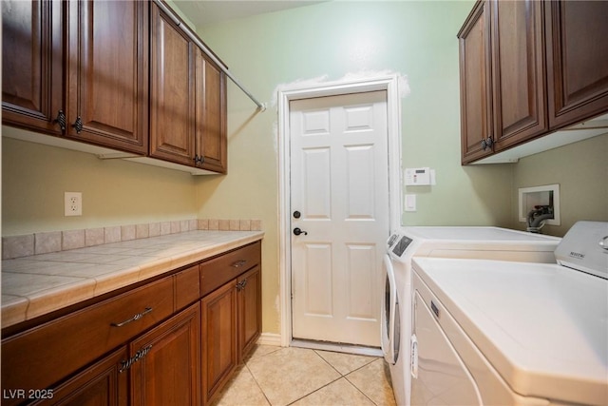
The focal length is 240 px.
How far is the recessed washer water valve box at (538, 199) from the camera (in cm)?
140.5
